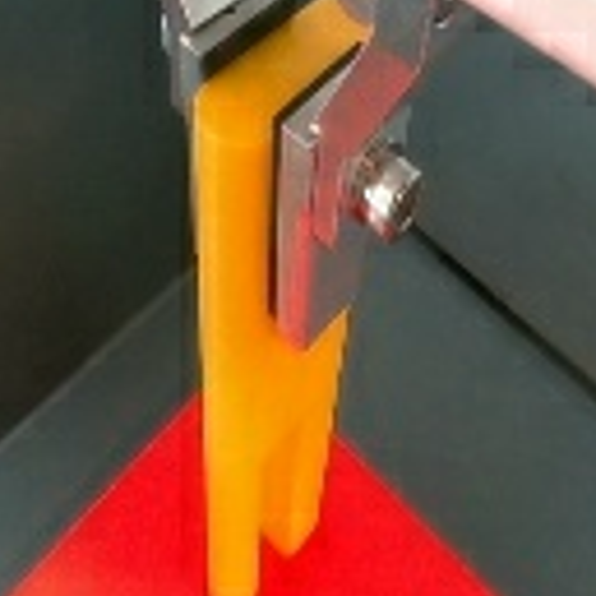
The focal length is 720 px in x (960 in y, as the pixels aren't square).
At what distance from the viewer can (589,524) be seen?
0.295m

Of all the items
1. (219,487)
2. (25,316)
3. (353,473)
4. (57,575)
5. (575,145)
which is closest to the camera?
(219,487)

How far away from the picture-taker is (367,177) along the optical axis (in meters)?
0.118

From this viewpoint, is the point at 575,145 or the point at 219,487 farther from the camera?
the point at 575,145

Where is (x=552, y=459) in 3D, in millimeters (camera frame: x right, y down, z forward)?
(107, 52, 309)

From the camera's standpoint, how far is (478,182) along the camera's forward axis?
352 mm

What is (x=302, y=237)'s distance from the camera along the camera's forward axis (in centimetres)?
12.8

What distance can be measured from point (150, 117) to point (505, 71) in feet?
0.535

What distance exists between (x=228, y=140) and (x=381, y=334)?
22.4cm

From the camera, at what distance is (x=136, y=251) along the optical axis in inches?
12.55

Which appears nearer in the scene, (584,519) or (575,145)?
(584,519)

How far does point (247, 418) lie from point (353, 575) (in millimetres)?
81

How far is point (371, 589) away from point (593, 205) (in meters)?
0.178

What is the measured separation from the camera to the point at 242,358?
0.150 metres

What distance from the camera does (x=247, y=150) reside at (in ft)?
0.396

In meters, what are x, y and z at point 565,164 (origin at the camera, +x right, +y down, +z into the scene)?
(0.117, -0.043, 0.334)

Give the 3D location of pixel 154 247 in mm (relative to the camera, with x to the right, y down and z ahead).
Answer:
(-65, -17, 326)

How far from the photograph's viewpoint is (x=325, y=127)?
0.117m

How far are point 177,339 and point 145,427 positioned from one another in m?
0.038

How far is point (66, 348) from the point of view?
303 millimetres

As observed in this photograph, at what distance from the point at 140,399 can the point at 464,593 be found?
0.150 meters

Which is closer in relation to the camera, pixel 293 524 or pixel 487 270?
pixel 293 524

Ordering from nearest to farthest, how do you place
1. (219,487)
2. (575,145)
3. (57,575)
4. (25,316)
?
(219,487), (57,575), (25,316), (575,145)
